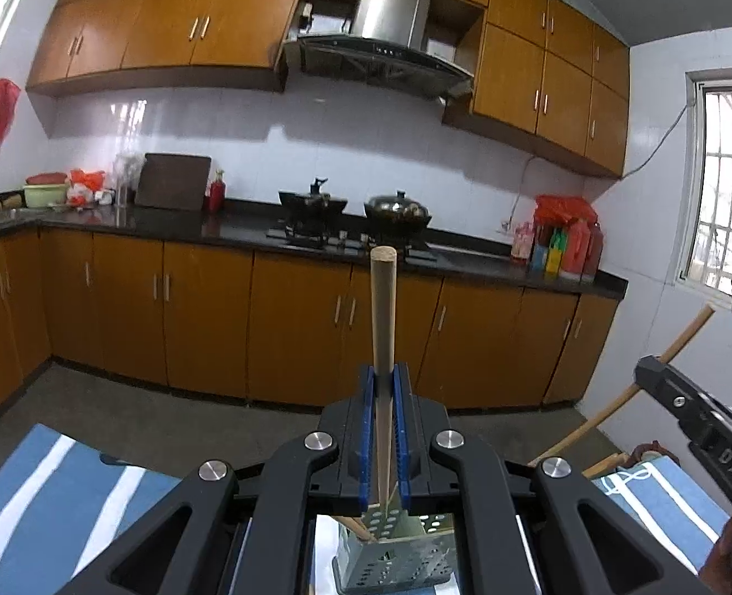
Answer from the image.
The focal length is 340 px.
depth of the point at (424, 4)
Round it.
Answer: 4 feet
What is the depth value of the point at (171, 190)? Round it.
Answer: 5 feet
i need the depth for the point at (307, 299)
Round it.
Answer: 4 feet
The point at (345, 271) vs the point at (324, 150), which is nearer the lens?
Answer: The point at (345, 271)
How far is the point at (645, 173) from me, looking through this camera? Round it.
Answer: 5 feet
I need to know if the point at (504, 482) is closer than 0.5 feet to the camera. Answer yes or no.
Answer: Yes
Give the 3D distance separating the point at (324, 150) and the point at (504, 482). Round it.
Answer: 6 feet
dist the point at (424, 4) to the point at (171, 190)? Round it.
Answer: 5 feet
